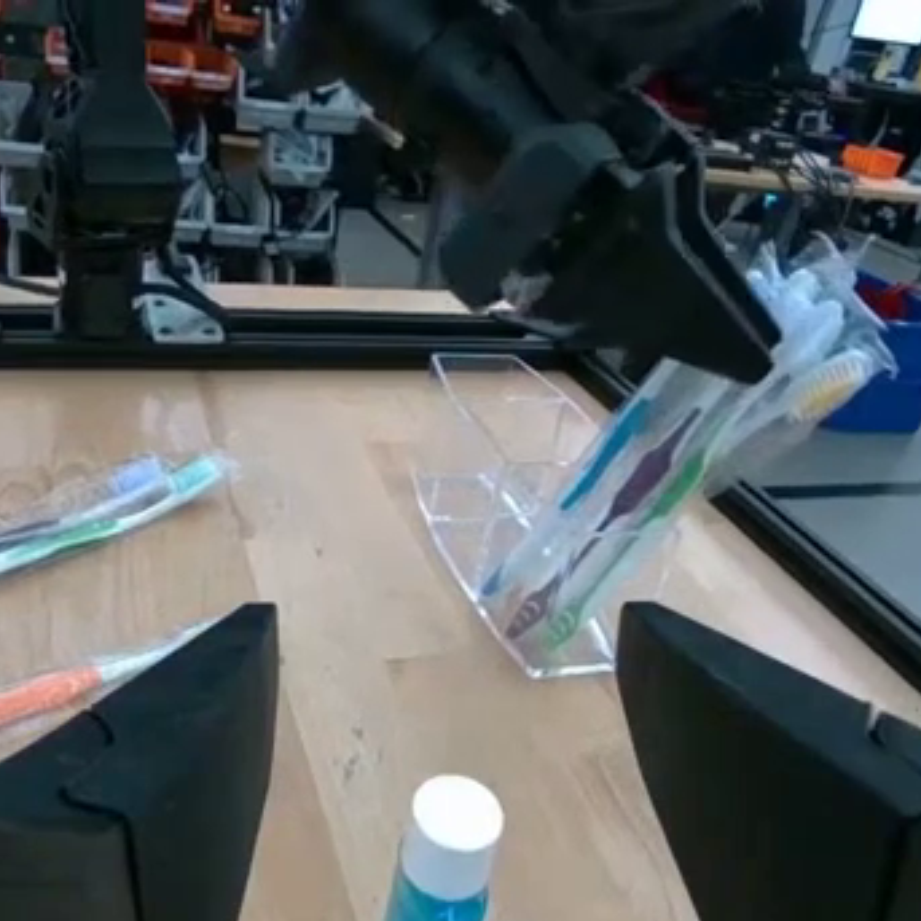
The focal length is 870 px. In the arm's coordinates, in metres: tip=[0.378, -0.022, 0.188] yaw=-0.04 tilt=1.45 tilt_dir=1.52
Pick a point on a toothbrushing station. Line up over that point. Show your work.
Toothbrushing station: pixel (559, 549)
Spot straight below the gripper: below the image
Gap right in the image: about 0.089 m
Gap up in the image: about 0.235 m
Image right, in the arm's axes = (cos(yaw), sin(yaw)) = (cos(-0.04), sin(-0.04)) = (0.999, -0.040)
Image up, in the arm's axes = (-sin(yaw), cos(yaw)) = (0.040, 0.999)
Move = gap right * image right + gap up * image up = 0.089 * (0.999, -0.040) + 0.235 * (0.040, 0.999) = (0.098, 0.231) m
Goal = tip + move = (0.378, -0.022) + (0.098, 0.231) = (0.476, 0.209) m
Distance to move = sqrt(0.098^2 + 0.231^2) = 0.251 m
Lined up before moving (within 0.02 m)? 0.251 >= 0.02, so no
